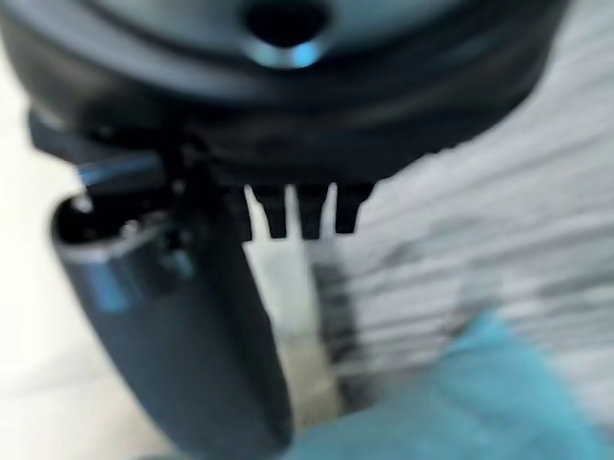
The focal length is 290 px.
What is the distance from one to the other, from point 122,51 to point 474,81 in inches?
2.22

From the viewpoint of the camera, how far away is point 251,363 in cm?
7.6

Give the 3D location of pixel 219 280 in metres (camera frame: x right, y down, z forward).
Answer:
(-0.019, 0.009, 0.064)

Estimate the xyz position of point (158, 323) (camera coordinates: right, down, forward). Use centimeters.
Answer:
(-3.1, 1.7, 6.0)

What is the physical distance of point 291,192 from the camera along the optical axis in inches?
10.00

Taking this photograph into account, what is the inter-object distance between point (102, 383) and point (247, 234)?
0.449 ft

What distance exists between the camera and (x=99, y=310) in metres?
0.057

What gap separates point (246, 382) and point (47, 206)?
0.197m

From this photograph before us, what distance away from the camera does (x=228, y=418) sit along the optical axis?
0.259 ft

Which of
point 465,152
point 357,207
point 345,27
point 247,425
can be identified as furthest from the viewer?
point 465,152

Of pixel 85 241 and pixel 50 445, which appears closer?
pixel 85 241

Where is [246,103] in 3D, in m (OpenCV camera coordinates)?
(-0.010, -0.023, 0.048)

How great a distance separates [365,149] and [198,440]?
0.089 metres

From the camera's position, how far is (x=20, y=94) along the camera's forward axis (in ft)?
0.683

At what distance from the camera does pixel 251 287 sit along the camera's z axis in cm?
7.5

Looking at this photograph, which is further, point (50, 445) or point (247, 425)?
point (50, 445)

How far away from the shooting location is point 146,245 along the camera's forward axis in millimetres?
54

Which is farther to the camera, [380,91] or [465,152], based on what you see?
[465,152]

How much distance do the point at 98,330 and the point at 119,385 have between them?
5.59 inches

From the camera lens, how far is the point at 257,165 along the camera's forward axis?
0.204 feet

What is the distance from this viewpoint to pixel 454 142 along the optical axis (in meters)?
0.065

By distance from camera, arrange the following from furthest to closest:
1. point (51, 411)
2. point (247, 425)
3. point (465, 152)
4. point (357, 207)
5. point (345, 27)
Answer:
point (465, 152) > point (51, 411) > point (357, 207) > point (247, 425) > point (345, 27)
